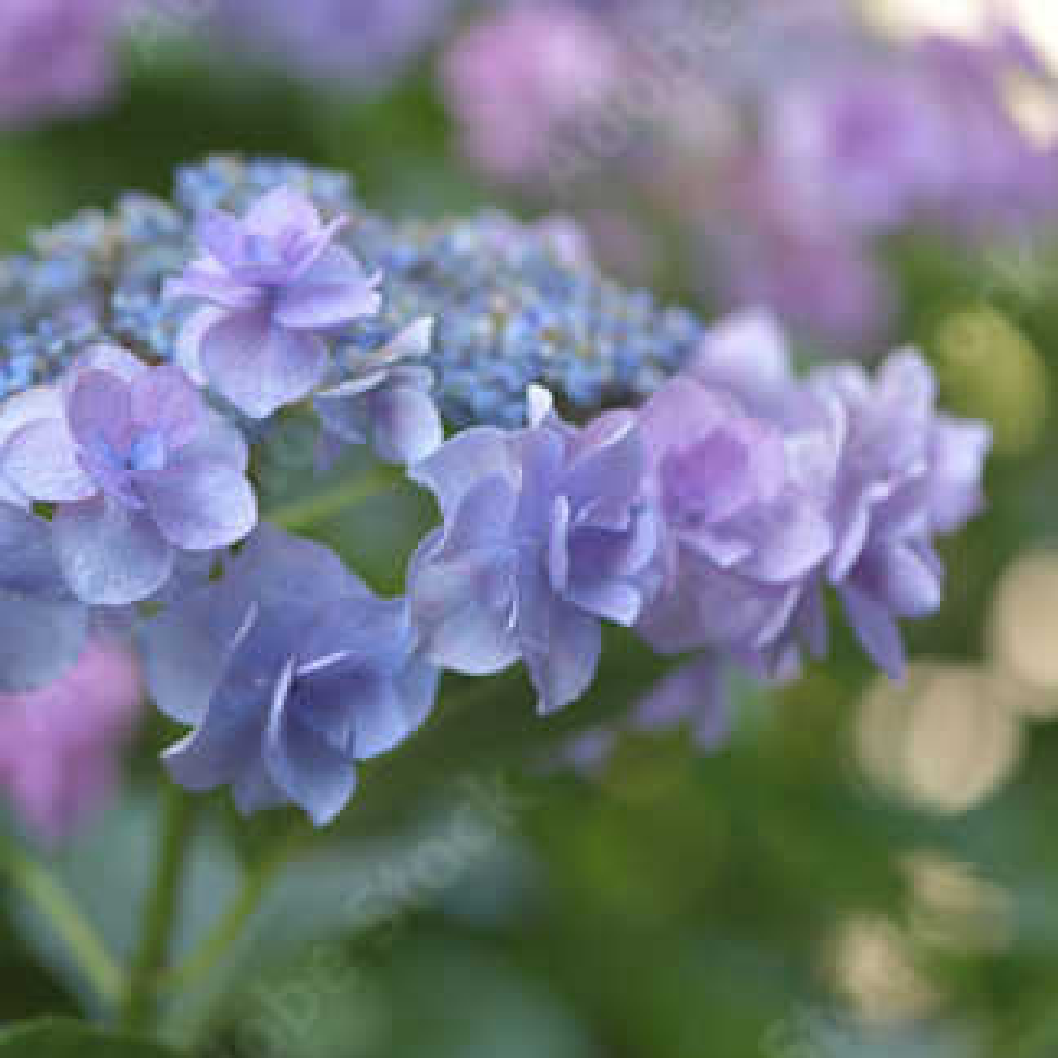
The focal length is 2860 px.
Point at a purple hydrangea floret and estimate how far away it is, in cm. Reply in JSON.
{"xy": [533, 550], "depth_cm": 34.6}
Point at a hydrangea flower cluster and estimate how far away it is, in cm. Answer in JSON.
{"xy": [194, 543], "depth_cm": 33.9}
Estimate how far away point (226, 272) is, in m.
0.35
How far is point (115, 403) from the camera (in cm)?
34.1
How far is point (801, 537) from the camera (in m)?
0.37
